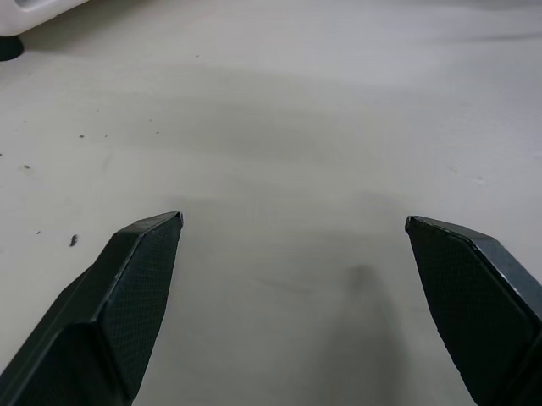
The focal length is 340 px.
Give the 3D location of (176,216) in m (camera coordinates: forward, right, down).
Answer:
(0.093, -0.026, 0.003)

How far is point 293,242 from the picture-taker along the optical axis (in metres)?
0.11

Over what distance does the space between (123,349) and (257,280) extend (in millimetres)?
48

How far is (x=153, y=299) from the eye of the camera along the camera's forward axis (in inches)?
3.00

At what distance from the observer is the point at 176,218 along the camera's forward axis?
92mm

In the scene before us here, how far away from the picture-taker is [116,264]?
0.07 meters

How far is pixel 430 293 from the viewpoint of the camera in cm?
8.4

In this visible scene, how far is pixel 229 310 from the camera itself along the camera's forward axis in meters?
0.10

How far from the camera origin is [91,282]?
0.06 meters

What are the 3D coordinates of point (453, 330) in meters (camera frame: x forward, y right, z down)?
(0.074, 0.041, 0.028)

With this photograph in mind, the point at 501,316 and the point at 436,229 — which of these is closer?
the point at 501,316

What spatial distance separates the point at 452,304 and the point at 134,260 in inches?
2.76

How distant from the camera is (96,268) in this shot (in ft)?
0.21

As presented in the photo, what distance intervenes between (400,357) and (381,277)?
2.3 centimetres

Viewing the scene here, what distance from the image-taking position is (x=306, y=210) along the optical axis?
0.12 m

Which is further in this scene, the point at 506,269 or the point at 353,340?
the point at 353,340

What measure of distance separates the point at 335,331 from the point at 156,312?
0.169 ft

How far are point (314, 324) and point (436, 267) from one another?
0.04 metres

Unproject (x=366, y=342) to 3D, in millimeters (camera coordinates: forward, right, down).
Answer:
(95, 27, 40)
